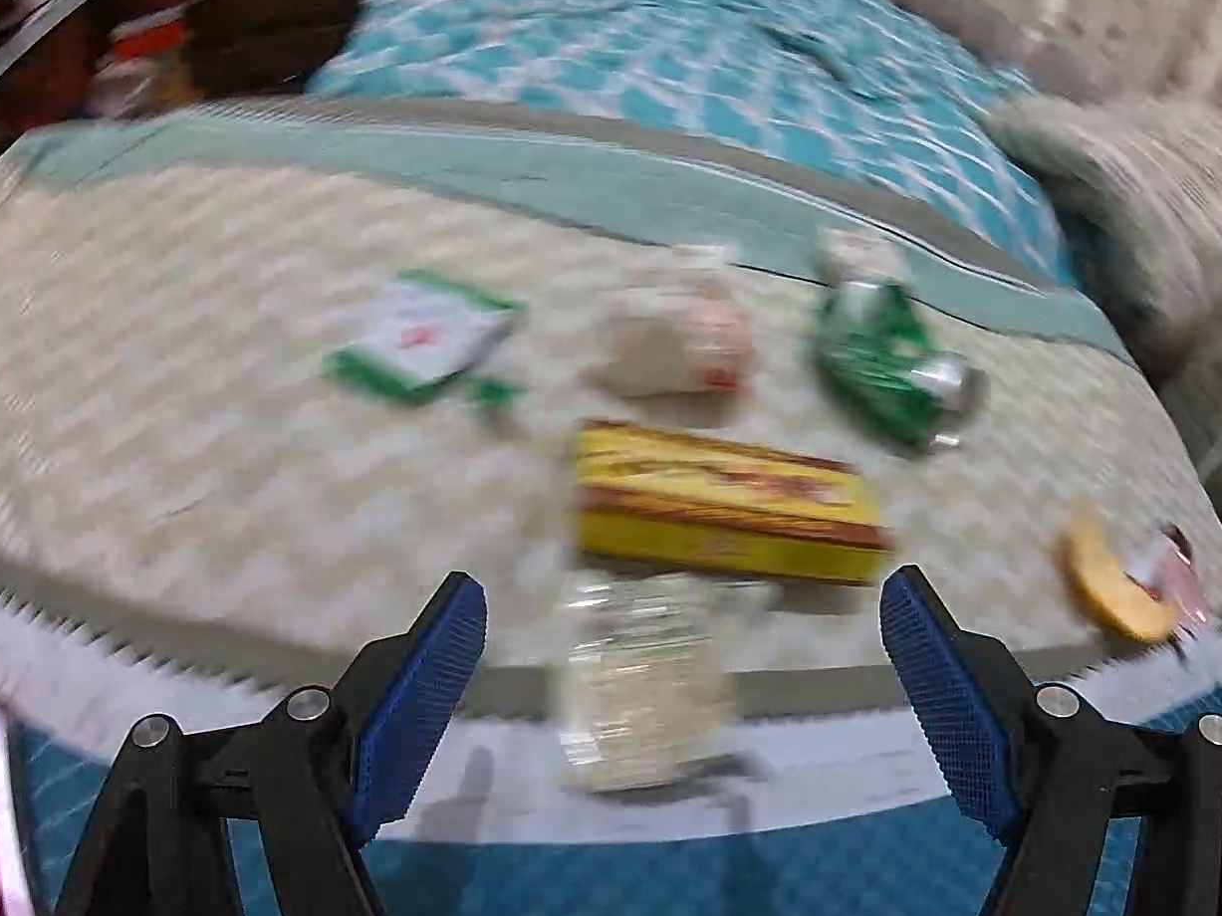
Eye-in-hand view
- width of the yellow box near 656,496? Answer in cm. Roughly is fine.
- 5 cm
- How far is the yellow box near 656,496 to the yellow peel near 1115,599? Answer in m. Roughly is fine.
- 0.27 m
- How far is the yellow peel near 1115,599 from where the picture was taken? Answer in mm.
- 281 mm
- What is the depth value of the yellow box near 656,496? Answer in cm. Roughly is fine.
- 23 cm
